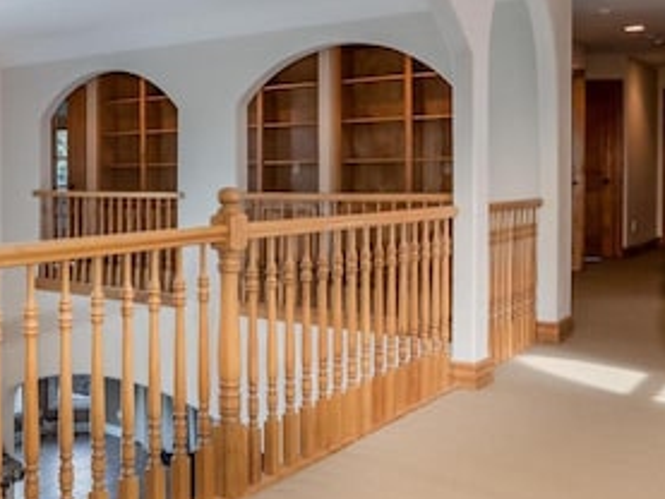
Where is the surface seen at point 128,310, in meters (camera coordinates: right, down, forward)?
(-0.64, 0.19, 2.69)

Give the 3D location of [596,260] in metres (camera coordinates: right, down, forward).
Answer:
(2.93, 0.12, 10.06)

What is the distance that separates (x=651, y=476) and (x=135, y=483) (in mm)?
1763

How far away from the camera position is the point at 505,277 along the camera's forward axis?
15.8 feet

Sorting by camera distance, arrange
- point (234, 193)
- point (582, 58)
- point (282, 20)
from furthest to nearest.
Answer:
point (582, 58) > point (282, 20) > point (234, 193)

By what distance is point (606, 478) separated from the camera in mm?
3054

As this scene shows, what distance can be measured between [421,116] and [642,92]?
4.58 meters

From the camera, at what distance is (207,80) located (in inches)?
294

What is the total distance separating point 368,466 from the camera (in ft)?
10.3

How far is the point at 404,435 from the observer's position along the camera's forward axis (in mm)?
3528

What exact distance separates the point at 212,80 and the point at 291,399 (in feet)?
15.8

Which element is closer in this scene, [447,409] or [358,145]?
[447,409]

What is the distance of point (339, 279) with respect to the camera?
352 centimetres

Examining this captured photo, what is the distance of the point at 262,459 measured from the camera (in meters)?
2.99

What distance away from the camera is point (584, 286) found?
8041mm

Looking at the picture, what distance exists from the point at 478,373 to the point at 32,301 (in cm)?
270

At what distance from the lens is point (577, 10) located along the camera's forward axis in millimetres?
7137

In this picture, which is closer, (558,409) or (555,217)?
(558,409)

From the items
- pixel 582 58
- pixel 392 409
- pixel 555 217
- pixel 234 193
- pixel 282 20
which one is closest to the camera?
pixel 234 193

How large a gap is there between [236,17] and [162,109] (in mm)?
1850

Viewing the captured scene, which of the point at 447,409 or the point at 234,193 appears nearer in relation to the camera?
the point at 234,193

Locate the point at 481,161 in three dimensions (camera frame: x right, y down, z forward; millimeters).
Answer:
(716, -428, 4330)

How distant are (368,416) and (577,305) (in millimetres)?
3791
